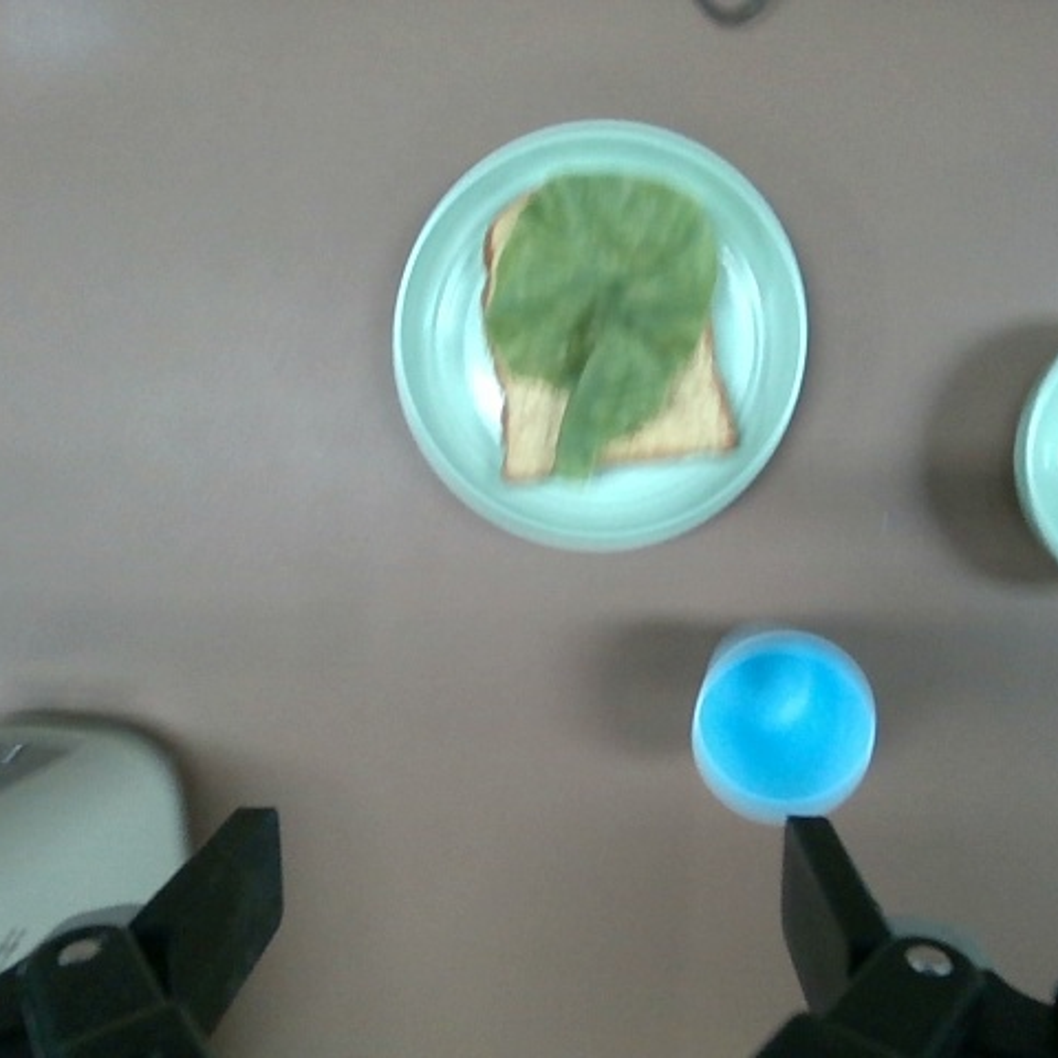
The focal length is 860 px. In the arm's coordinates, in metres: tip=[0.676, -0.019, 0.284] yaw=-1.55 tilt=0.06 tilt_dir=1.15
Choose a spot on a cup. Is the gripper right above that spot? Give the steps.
Cup: at (783, 715)
Where the gripper would land: (600, 624)
Error right in the image ~ 0.093 m
Error up in the image ~ -0.046 m
Image right, in the arm's axes = (cos(yaw), sin(yaw)) = (cos(-1.55), sin(-1.55)) = (0.021, -1.000)
Image up, in the arm's axes = (-sin(yaw), cos(yaw)) = (1.000, 0.021)
Move = error right * image right + error up * image up = 0.093 * (0.021, -1.000) + (-0.046) * (1.000, 0.021) = (-0.044, -0.094) m
Goal = tip + move = (0.676, -0.019) + (-0.044, -0.094) = (0.632, -0.113) m
Length of the move = sqrt((-0.044)**2 + (-0.094)**2) = 0.104 m
Lined up (within 0.02 m)? 0.104 >= 0.02, so no
